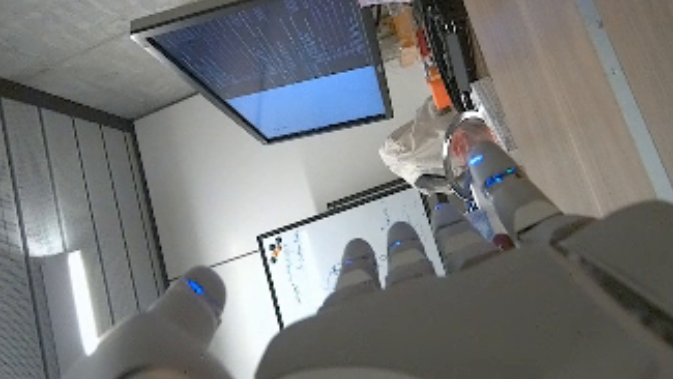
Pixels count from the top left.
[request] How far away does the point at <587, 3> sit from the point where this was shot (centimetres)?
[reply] It's about 26.0 cm away.
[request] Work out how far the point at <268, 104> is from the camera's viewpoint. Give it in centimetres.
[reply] Roughly 101.0 cm.
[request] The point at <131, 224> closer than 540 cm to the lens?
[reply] Yes
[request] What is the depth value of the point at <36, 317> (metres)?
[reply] About 1.627 m.
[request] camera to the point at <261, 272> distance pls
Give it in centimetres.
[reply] Its depth is about 231.8 cm.
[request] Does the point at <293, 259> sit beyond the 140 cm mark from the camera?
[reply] Yes
